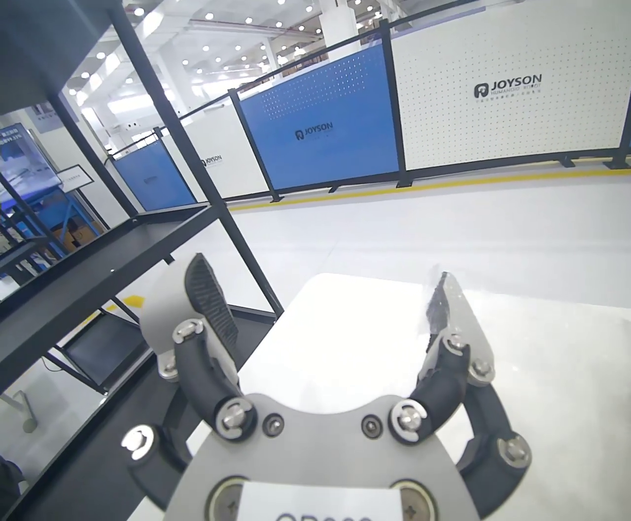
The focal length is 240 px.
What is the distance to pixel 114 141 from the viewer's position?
3.195 meters

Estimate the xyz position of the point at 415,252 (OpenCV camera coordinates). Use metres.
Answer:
(0.541, -0.047, 1.346)

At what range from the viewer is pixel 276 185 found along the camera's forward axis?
261.0 cm

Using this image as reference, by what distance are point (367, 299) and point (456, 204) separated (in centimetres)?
160.0

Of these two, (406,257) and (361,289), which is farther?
(406,257)

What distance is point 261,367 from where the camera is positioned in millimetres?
308

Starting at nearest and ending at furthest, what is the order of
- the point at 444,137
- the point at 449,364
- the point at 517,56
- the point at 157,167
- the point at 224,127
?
the point at 449,364, the point at 517,56, the point at 444,137, the point at 224,127, the point at 157,167

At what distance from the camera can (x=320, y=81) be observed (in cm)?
182.2

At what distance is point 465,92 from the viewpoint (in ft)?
5.096

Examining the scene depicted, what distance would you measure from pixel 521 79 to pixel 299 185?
192.3cm

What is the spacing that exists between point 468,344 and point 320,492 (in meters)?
0.069

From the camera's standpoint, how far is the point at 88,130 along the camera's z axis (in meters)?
2.763

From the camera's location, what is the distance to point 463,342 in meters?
0.085

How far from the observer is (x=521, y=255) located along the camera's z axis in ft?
3.591

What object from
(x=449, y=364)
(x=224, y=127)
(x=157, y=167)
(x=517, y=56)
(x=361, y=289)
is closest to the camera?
(x=449, y=364)

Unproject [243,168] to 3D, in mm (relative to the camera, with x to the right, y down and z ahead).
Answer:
(-871, -1035, 2628)

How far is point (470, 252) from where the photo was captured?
1.220 metres

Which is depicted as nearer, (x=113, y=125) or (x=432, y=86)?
(x=432, y=86)

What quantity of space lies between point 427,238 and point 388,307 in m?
1.242

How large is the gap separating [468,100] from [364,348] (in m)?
2.032

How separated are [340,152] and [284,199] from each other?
34.76 inches

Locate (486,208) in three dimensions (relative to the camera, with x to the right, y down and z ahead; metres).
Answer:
(1.055, -0.331, 1.477)

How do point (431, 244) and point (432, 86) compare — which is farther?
point (432, 86)
